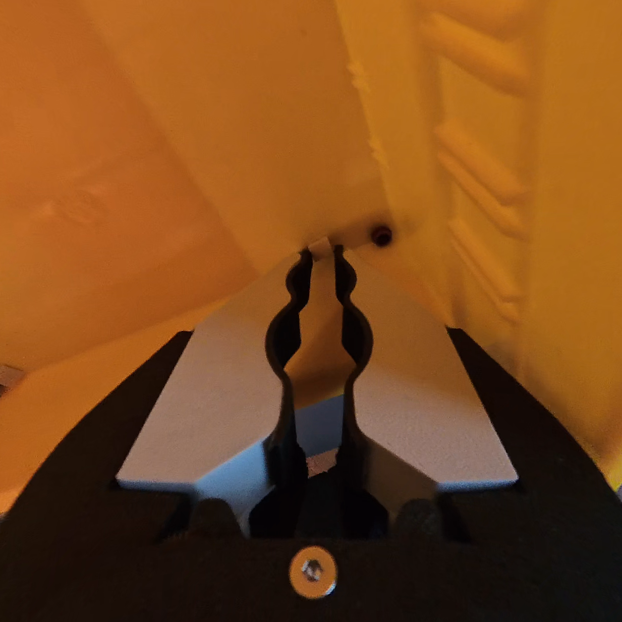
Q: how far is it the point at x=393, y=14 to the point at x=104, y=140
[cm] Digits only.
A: 8.6
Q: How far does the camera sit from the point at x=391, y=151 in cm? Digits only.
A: 10.9
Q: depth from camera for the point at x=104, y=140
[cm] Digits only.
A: 11.3
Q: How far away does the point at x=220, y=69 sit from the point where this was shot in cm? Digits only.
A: 10.4
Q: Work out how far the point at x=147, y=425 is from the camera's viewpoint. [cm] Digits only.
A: 7.6
